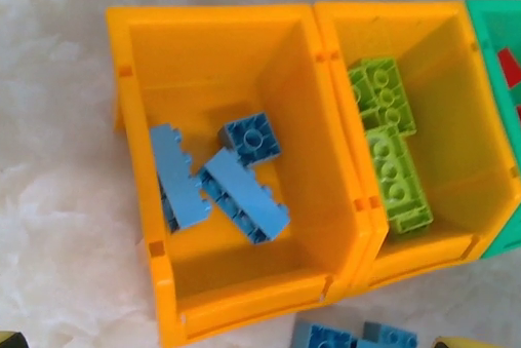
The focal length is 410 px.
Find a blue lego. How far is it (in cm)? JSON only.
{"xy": [232, 184], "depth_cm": 25.0}
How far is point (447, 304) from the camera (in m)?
0.32
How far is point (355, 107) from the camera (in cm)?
23.2
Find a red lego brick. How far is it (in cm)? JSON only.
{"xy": [514, 75], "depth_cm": 33.9}
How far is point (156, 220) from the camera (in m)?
0.19
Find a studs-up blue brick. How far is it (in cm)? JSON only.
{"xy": [249, 137], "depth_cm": 27.4}
